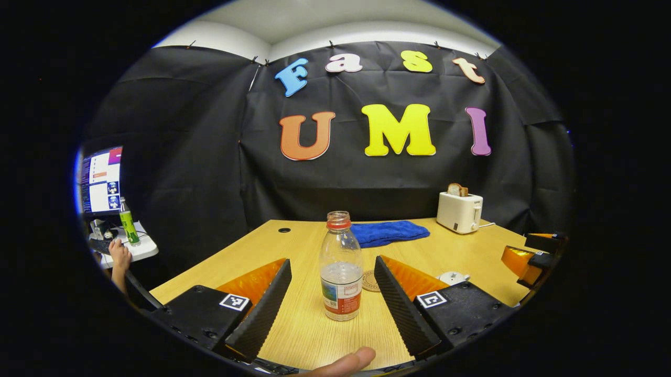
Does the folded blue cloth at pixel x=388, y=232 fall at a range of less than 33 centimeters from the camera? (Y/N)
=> N
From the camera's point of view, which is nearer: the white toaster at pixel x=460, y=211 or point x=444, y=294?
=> Point x=444, y=294, by the look of it.
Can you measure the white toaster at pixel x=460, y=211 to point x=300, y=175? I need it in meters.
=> roughly 0.712 meters
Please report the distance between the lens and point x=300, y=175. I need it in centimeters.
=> Looks like 76.9 centimeters.
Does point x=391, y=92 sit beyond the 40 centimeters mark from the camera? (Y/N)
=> Y
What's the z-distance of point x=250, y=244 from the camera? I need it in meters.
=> 0.483 meters from the camera.
